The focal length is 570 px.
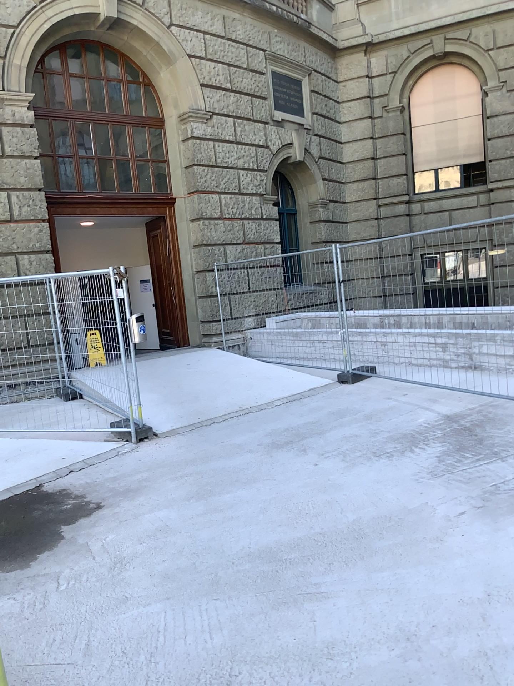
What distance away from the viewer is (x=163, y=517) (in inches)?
165

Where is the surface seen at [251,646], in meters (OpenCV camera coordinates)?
(-0.02, 1.40, 2.57)

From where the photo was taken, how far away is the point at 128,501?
15.1 ft

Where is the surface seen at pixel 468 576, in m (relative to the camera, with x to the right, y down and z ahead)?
(1.10, 1.24, 2.93)

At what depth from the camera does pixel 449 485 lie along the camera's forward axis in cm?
411

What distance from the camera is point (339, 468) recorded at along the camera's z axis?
476 centimetres

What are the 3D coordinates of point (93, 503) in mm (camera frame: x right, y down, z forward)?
(-1310, 1359, 4598)

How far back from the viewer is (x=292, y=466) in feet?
16.4

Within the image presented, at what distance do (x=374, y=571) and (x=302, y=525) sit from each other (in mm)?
772

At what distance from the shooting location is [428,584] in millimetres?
2896

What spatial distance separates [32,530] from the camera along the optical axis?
13.9ft

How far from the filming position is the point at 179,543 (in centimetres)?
372

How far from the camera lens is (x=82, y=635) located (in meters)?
2.84

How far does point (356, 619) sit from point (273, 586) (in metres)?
0.53
